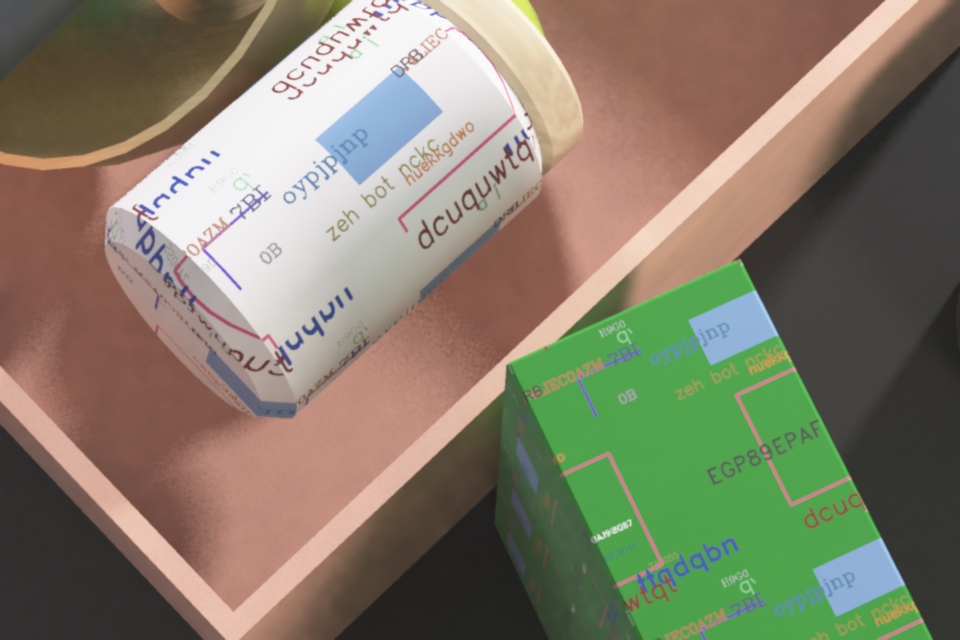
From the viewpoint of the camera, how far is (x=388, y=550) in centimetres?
74.4

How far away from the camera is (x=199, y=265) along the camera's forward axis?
0.665m

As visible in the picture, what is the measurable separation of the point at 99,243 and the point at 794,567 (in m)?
0.293

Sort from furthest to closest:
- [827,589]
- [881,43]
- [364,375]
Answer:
[364,375], [881,43], [827,589]

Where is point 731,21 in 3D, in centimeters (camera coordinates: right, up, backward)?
(7.6, 9.0, -83.8)

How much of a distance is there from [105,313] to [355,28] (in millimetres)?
157

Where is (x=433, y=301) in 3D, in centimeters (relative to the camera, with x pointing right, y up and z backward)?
(-1.4, 0.5, -81.5)

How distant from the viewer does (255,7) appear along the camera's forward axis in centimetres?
79.4

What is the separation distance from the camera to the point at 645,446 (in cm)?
60.7

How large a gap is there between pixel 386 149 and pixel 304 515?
156mm

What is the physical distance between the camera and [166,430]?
805mm

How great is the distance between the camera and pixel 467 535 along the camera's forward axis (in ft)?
2.627

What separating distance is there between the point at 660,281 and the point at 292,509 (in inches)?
5.21

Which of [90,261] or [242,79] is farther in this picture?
[90,261]

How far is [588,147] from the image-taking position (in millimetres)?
827

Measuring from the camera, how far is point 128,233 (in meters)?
0.679

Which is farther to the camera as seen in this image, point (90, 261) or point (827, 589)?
point (90, 261)
